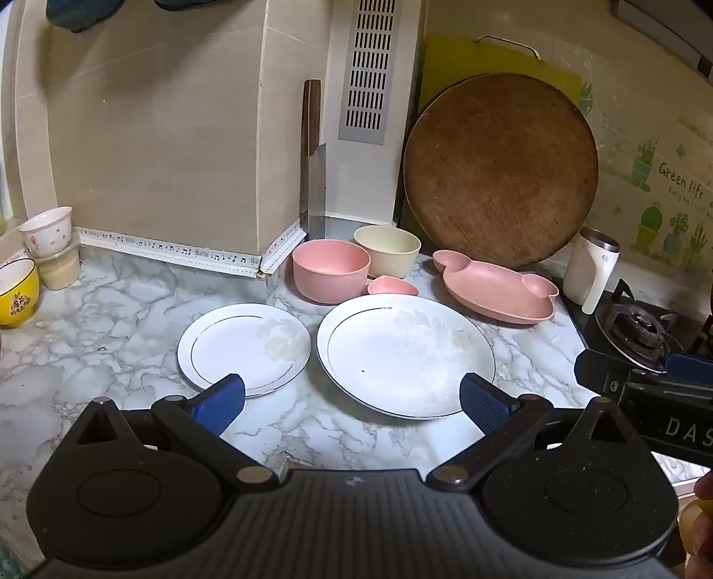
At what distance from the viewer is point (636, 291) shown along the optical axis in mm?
643

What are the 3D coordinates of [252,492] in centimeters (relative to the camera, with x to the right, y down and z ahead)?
(-2.0, 3.8, 5.5)

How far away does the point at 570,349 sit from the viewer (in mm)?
434

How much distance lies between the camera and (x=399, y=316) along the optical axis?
44.0 centimetres

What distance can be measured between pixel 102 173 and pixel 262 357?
0.397 metres

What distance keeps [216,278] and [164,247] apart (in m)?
0.108

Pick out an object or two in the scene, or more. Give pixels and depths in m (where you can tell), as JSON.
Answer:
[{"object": "small plate", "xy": [243, 348], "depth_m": 0.374}, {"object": "pink animal-shaped tray", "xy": [495, 287], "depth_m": 0.550}, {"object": "large plate", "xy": [406, 354], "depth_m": 0.396}, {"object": "small pink dish", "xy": [392, 285]}, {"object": "yellow bowl", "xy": [16, 292]}, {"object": "brown round board", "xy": [499, 169], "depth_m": 0.505}]

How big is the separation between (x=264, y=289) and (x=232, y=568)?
0.401 meters

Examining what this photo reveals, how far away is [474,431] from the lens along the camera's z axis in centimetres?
30.8

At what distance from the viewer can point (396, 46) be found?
1.418ft

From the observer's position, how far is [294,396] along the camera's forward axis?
328 mm

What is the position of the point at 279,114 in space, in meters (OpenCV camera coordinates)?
(-0.090, -0.224, 0.360)

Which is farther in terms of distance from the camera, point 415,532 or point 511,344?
point 511,344

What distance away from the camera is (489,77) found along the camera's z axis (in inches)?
16.34

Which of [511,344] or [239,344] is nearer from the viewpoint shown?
[239,344]

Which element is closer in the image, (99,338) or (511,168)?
(99,338)

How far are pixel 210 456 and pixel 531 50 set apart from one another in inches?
29.60

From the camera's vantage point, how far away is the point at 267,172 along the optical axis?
378 millimetres
